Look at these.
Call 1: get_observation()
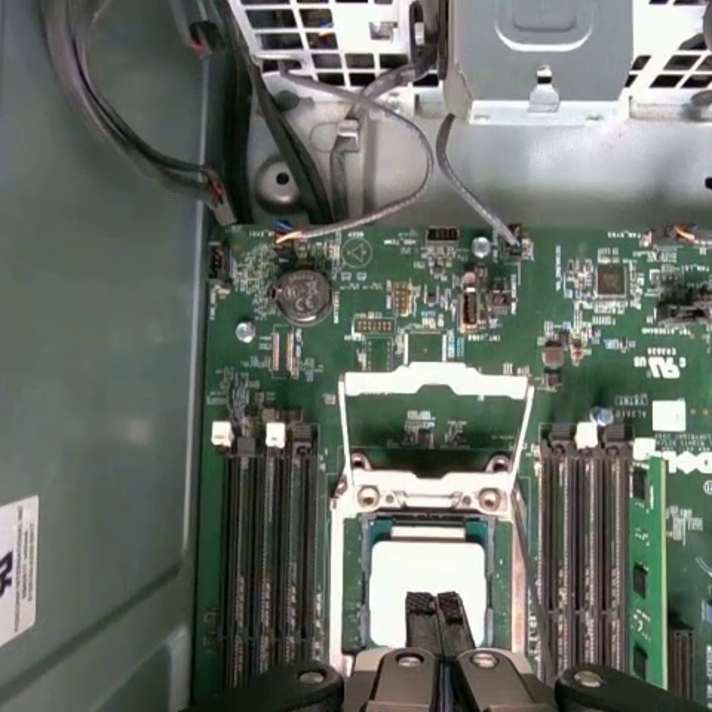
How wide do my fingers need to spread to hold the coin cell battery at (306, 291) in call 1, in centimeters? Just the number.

2.3

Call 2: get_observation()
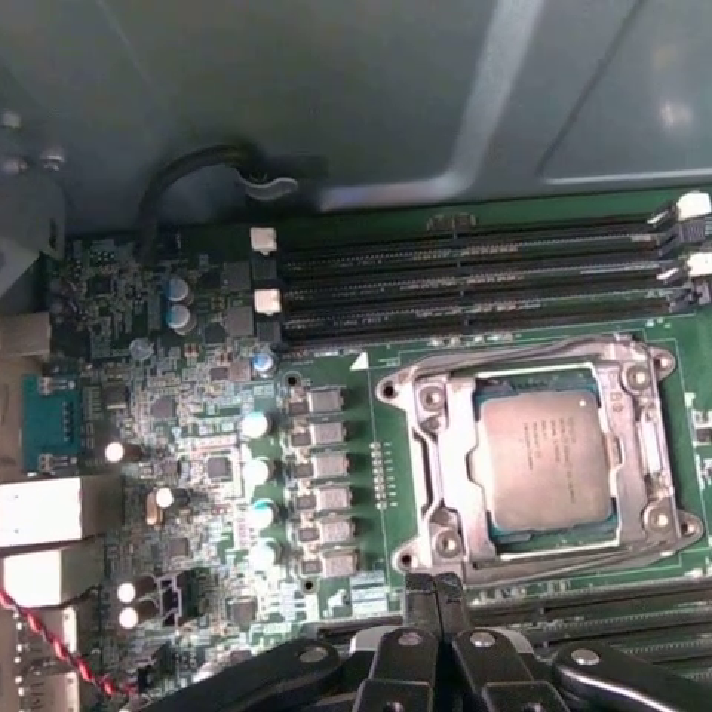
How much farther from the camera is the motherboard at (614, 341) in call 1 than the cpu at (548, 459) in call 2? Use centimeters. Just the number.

4.5

